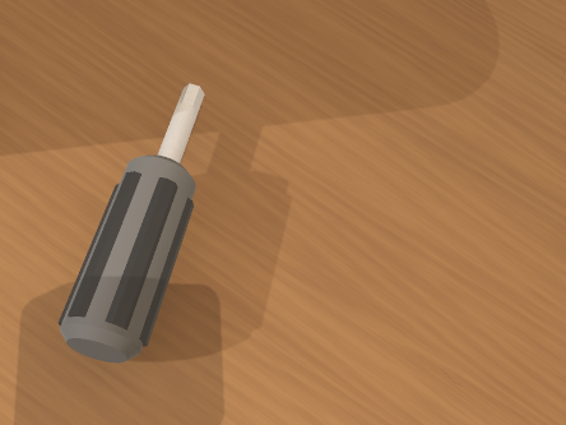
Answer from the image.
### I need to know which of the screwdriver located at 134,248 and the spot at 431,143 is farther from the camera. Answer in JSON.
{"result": "spot at 431,143"}

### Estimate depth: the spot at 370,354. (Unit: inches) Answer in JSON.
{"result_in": 8.2}

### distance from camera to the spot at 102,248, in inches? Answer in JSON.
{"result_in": 7.2}

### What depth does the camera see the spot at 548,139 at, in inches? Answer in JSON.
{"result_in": 10.7}

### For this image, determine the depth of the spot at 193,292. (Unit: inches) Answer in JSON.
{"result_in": 8.2}

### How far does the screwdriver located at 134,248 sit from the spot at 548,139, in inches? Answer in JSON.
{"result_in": 7.2}

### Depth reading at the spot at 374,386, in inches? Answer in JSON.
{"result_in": 8.0}

